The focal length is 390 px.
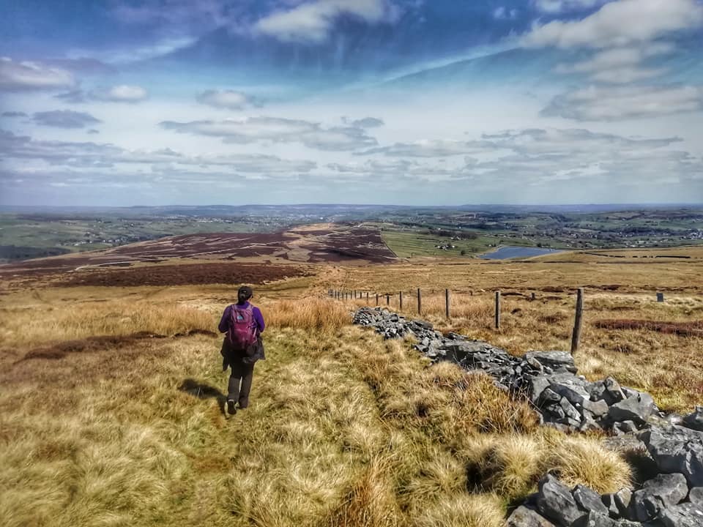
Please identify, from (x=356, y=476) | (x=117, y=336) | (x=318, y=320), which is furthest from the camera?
(x=318, y=320)

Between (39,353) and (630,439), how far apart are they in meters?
12.8

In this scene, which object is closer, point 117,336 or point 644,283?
point 117,336

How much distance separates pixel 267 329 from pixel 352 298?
67.8ft

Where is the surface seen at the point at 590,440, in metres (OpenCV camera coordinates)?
(3.29, 2.45, 5.38)

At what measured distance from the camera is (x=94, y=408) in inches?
270

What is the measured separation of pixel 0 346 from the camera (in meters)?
11.2

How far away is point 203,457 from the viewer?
20.3ft

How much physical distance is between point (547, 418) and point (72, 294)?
6422 cm

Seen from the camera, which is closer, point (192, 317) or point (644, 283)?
point (192, 317)

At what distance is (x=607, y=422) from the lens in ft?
20.2

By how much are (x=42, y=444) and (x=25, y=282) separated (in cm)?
7788

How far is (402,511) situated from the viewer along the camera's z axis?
15.9 feet

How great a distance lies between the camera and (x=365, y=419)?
699cm

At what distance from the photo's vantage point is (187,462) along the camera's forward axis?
19.4ft

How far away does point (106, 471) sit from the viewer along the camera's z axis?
5160 mm

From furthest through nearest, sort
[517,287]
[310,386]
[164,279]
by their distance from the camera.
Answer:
[164,279], [517,287], [310,386]

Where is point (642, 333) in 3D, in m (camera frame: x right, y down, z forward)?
(11.72, 2.82, 15.73)

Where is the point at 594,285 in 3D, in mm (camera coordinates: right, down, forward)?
(31796, 2821, 51031)

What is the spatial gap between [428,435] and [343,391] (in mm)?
2402

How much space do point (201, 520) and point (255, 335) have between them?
344 centimetres

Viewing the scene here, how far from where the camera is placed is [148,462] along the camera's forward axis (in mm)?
5555

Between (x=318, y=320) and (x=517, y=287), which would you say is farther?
(x=517, y=287)
